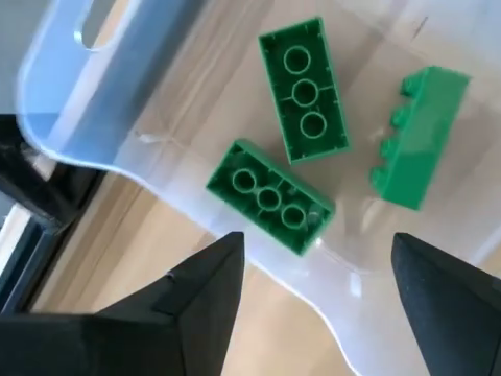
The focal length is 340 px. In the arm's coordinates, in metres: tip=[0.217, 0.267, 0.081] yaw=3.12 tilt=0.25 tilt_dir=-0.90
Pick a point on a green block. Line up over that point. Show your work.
Green block: at (294, 48)
Going straight down, the gripper lands at: (335, 204)
Gap right in the image ≈ -0.020 m
Gap up in the image ≈ 0.078 m
Image right, in the arm's axes = (cos(yaw), sin(yaw)) = (cos(3.12), sin(3.12)) = (-1.000, 0.022)
Image up, in the arm's axes = (-sin(yaw), cos(yaw)) = (-0.022, -1.000)
Move = gap right × image right + gap up × image up = -0.020 × (-1.000, 0.022) + 0.078 × (-0.022, -1.000) = (0.018, -0.078) m
Target = tip + move = (0.217, 0.267) + (0.018, -0.078) = (0.235, 0.189) m
Distance to move = √(0.018² + (-0.078)²) = 0.080 m
Lined up already (within 0.02 m)? 0.080 ≥ 0.02, so no
